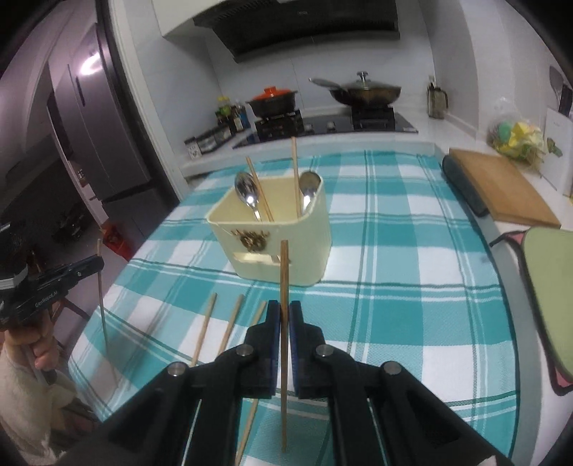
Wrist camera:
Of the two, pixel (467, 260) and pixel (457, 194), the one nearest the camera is pixel (467, 260).
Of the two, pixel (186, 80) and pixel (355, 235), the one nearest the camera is pixel (355, 235).
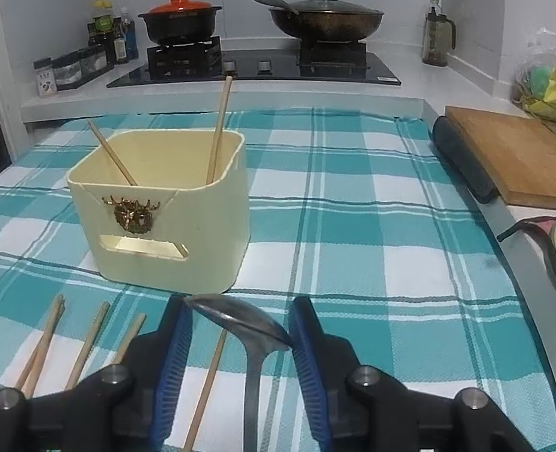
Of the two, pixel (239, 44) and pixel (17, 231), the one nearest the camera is pixel (17, 231).
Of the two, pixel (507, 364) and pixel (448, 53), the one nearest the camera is pixel (507, 364).
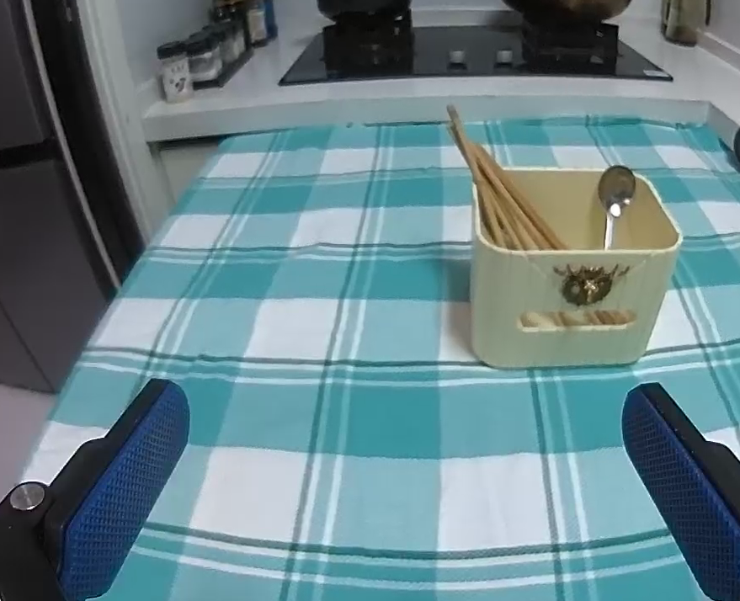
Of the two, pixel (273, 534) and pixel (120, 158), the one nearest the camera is pixel (273, 534).
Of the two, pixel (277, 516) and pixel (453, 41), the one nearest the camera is pixel (277, 516).
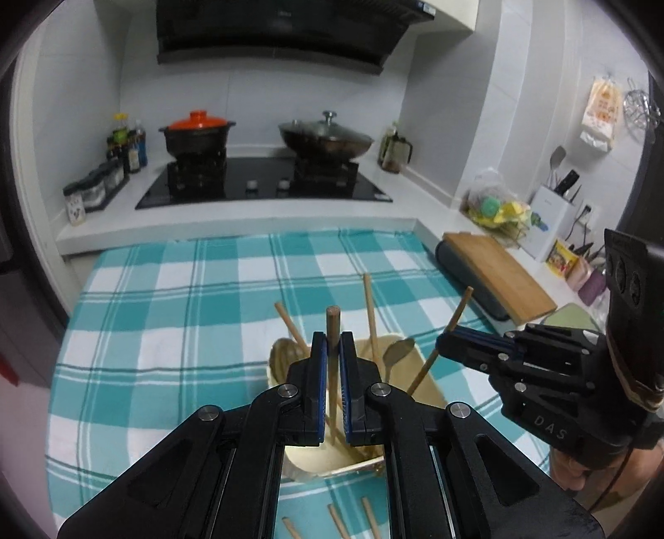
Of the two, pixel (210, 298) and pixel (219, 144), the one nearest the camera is pixel (210, 298).
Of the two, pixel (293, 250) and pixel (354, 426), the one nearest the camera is pixel (354, 426).
